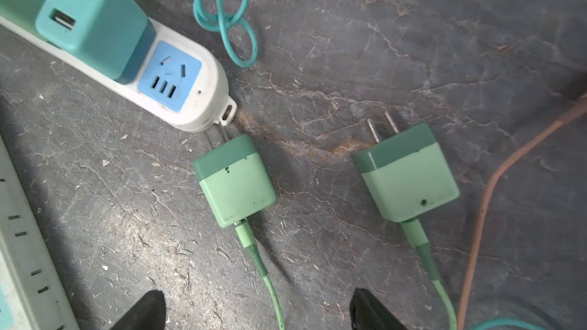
[request] Suppose a toy car drives from the plug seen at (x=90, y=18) straight to the photo's right side. Does it have to cross the middle of the photo?
[A] yes
[B] no
[reply] [A]
[request] Which side of the gripper, right or left, faces toward the plug in the camera image?
[A] left
[B] right
[reply] [A]
